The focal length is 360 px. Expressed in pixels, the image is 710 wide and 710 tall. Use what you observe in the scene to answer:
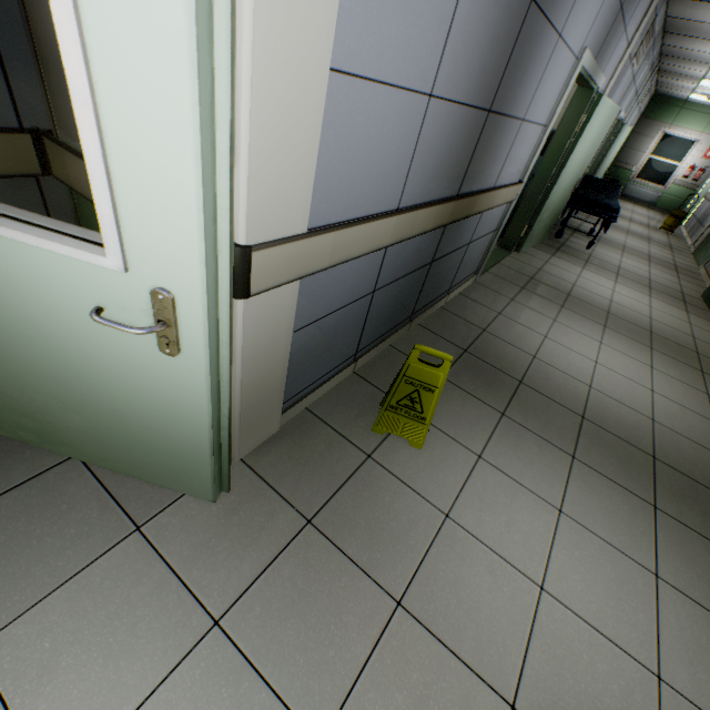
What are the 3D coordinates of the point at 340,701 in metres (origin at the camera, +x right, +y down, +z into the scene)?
(-0.05, 1.17, 1.20)

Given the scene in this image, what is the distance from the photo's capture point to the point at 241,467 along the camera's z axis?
1773 mm

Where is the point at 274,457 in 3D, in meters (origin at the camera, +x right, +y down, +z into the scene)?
(-0.42, 0.54, 1.86)

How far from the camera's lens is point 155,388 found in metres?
1.19

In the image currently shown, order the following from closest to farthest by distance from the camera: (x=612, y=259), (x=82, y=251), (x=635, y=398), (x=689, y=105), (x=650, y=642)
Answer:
1. (x=82, y=251)
2. (x=650, y=642)
3. (x=635, y=398)
4. (x=612, y=259)
5. (x=689, y=105)

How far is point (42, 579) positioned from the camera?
1.27m

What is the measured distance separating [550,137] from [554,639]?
5.49m

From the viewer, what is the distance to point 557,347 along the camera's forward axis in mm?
3469

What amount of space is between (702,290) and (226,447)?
8443 millimetres

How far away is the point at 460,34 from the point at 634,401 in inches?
119

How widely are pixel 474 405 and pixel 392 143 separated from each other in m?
1.77

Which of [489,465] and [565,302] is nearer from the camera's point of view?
[489,465]

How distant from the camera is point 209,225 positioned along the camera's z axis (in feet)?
2.74

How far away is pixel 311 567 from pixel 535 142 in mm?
3870

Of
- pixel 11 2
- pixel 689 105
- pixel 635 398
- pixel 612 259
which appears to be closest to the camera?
pixel 11 2

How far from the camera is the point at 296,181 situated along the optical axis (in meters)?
1.13

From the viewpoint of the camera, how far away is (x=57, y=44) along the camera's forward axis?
1.28 meters

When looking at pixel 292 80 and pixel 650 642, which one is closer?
pixel 292 80

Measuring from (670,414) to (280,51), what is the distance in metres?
3.78

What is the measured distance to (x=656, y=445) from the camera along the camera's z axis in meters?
2.64

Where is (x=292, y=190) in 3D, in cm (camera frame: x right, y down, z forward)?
(-20, -53, 113)

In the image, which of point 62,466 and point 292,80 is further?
point 62,466

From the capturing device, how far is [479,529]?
1.80 m
